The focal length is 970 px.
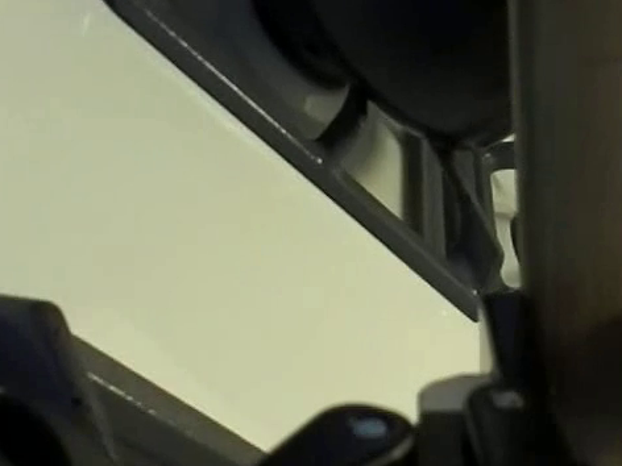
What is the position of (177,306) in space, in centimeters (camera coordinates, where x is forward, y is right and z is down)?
(30.5, -4.0, 2.3)

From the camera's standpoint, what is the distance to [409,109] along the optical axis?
397 mm

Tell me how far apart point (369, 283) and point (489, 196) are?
15.0 centimetres

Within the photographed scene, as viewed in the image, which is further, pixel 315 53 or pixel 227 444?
pixel 315 53

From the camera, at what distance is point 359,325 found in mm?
373

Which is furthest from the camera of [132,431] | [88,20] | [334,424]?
[88,20]

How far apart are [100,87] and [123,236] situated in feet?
0.19

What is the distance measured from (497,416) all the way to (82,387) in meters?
0.13

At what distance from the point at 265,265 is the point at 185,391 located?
0.07m

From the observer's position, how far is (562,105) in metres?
0.14

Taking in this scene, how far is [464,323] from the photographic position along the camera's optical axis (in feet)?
1.44

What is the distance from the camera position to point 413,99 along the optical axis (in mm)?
393

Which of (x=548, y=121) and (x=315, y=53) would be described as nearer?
(x=548, y=121)

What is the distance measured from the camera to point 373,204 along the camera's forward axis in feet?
1.36

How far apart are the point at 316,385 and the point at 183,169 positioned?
0.09 metres

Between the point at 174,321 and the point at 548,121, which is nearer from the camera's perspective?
the point at 548,121

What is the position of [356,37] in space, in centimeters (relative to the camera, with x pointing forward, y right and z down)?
(38.1, 1.8, -7.7)

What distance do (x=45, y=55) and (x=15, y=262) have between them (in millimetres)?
82

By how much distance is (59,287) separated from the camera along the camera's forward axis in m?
0.28

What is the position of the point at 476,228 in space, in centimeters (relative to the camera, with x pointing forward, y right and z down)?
(45.5, 7.9, -0.2)

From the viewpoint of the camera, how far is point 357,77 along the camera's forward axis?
1.287 ft

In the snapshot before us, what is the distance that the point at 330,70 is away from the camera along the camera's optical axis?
41.9 cm

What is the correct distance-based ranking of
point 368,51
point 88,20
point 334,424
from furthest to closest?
point 368,51 → point 88,20 → point 334,424
